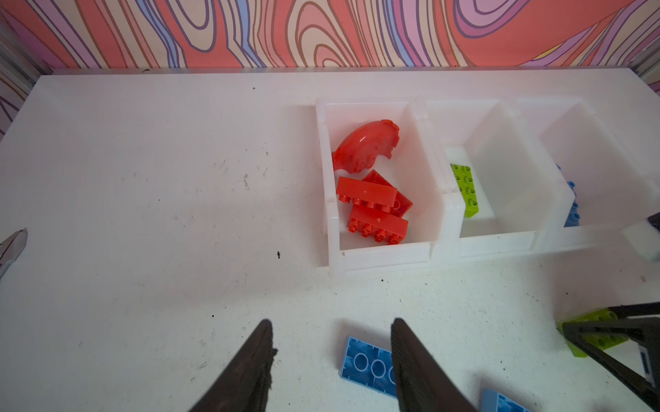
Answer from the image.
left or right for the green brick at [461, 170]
Right.
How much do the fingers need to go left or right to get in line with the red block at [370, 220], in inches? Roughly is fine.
Right: 2 in.
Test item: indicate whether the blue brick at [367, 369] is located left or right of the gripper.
Right.
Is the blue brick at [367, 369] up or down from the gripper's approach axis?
Down.
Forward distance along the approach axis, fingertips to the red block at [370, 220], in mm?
Approximately 157 mm.
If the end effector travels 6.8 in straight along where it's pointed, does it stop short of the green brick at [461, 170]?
Yes.
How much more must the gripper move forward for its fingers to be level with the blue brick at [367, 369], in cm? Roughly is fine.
Approximately 6 cm.
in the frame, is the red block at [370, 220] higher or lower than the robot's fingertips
Higher.
